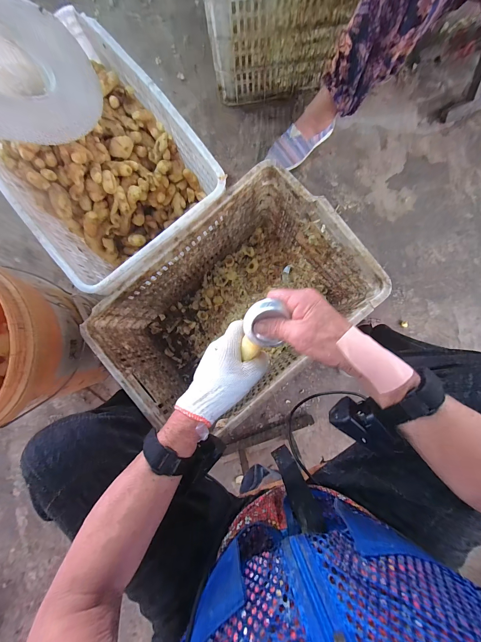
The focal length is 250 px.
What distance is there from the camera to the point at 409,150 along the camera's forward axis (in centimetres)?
76.1

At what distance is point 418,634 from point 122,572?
0.256 m

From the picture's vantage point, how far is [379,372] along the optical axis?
0.247 meters

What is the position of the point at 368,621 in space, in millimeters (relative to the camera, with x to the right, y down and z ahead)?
(92, 216, 182)

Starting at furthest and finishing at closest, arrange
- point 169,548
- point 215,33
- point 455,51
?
1. point 455,51
2. point 215,33
3. point 169,548

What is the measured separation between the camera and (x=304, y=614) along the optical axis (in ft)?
0.643

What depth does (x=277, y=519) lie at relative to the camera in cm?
31.7

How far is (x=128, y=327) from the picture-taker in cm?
65.4

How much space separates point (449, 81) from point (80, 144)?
1062 millimetres

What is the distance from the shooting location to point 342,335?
24.9cm

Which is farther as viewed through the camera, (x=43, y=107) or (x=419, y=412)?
(x=43, y=107)

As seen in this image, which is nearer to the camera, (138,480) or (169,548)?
(138,480)

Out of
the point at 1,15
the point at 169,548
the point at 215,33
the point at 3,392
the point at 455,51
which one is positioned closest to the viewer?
the point at 169,548

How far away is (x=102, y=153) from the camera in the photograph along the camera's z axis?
22.63 inches

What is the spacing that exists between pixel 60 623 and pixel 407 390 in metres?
0.357

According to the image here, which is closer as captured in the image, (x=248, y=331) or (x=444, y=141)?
(x=248, y=331)

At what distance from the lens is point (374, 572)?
214 mm

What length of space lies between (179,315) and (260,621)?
0.639 meters

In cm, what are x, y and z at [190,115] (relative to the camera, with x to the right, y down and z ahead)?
(-15.7, -65.2, 80.4)

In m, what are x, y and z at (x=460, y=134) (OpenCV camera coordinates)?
(0.657, -0.555, 0.757)

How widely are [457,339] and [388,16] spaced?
74.9 cm

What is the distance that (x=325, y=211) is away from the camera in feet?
1.588

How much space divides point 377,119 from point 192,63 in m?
0.614
